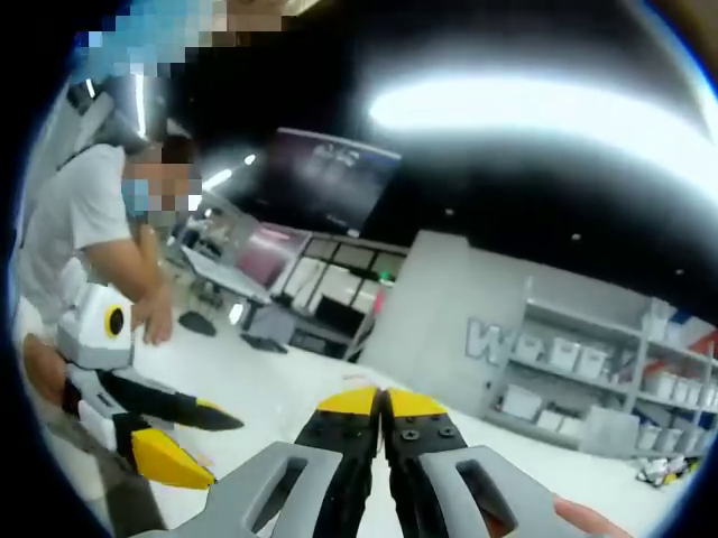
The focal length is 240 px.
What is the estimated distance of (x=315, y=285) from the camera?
4.649 meters

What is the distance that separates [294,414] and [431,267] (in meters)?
3.074

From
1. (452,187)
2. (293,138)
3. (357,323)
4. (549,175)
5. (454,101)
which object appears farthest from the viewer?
(357,323)

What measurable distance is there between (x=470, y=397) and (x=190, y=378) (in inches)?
104.95

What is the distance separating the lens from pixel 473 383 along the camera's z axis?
7.491 feet

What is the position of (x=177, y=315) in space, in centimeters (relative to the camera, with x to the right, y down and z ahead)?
(-47.7, 9.3, 42.8)

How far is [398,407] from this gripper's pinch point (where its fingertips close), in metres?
0.039

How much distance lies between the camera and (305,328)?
2.381 meters

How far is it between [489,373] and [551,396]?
0.796 metres

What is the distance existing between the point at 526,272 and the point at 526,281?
0.423ft

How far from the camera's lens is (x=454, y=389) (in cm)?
235.9

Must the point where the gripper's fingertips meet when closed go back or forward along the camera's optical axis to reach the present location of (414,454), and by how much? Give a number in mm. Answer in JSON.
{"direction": "back", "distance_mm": 68}

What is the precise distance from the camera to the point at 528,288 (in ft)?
8.035

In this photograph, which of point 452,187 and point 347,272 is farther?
point 347,272

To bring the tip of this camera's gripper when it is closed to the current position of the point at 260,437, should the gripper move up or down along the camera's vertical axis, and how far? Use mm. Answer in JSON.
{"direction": "down", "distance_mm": 157}

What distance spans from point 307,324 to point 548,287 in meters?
2.853

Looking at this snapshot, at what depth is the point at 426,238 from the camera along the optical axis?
137.30 inches

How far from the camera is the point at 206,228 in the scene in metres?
3.889

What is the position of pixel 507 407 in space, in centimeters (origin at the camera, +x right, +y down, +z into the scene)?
(129.6, 125.8, 177.4)

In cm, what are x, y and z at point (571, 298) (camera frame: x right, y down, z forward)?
(238.9, 25.7, 211.9)

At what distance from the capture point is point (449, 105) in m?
1.475

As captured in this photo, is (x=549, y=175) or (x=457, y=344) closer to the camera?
(x=549, y=175)

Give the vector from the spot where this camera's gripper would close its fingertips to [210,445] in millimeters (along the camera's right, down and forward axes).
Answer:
(-191, 130, 36)

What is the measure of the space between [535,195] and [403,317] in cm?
227.0

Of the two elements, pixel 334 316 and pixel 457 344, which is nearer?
pixel 457 344

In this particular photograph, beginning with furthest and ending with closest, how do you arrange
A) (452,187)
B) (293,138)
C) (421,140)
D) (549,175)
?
(452,187) > (421,140) > (549,175) > (293,138)

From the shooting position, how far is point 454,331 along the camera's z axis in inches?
105.40
